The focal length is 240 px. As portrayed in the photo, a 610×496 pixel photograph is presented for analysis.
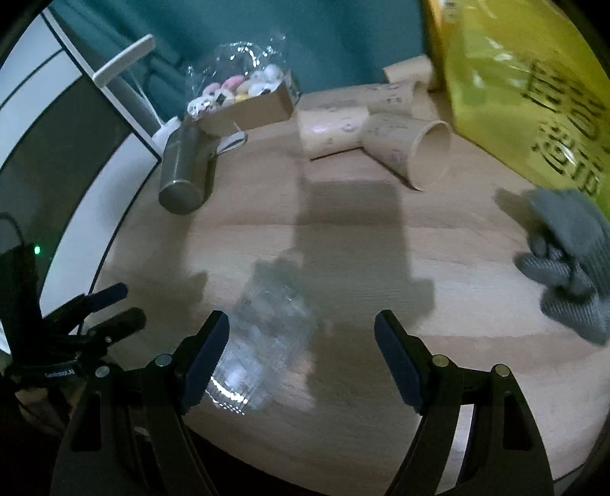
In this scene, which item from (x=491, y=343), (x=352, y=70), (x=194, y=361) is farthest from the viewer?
(x=352, y=70)

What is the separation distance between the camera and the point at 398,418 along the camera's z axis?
12.6cm

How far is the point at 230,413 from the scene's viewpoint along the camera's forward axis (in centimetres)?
16.9

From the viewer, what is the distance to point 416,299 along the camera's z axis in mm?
166

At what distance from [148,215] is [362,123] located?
0.42 metres

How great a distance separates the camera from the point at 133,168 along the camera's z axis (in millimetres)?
463

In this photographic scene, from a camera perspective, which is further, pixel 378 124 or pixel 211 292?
pixel 211 292

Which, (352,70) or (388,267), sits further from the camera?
(352,70)

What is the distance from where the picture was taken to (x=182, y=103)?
455 mm

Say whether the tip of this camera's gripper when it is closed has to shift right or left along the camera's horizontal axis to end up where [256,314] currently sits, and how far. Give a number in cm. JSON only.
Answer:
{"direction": "left", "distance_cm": 4.4}

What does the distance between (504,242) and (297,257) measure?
0.653ft

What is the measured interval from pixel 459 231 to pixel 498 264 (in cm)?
4.8

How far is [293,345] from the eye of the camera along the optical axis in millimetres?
185

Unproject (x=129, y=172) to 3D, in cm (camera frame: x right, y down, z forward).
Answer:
(-43.8, -19.4, 45.2)

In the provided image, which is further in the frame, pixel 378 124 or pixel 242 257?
pixel 242 257

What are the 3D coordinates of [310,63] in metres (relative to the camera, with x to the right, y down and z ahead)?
(0.015, -0.378, 0.369)

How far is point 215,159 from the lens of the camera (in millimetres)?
398

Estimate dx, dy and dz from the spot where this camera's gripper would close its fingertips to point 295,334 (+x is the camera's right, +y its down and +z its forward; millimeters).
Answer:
(-7, 35, 60)

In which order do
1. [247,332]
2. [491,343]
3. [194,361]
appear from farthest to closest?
[247,332] → [491,343] → [194,361]

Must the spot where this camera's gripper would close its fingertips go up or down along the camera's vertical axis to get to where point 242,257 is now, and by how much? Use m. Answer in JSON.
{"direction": "up", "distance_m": 0.028}

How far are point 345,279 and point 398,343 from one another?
116 millimetres

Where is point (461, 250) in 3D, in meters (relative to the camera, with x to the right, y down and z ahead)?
(0.136, 0.001, 0.168)

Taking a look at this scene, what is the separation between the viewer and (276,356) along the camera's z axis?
0.18 metres

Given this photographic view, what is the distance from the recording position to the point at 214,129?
1.330 feet

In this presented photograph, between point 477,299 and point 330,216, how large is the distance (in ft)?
0.53

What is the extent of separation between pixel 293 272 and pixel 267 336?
6.4cm

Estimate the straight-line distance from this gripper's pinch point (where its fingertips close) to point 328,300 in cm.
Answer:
6.8
